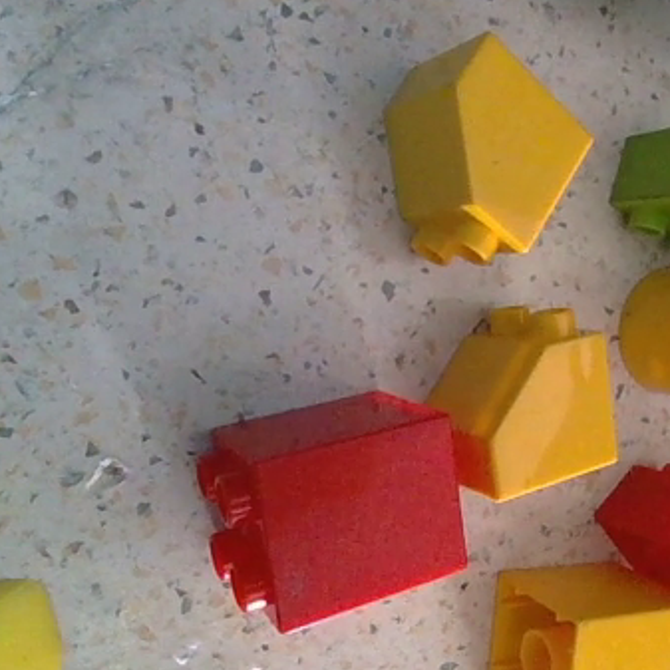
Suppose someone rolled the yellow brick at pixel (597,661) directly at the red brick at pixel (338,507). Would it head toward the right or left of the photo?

left

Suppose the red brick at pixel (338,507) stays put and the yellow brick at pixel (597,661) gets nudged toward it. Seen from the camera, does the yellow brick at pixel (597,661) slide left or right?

left

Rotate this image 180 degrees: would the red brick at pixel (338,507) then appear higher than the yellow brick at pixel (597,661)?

no

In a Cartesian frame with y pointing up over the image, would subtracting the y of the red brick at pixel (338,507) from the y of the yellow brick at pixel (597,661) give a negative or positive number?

negative

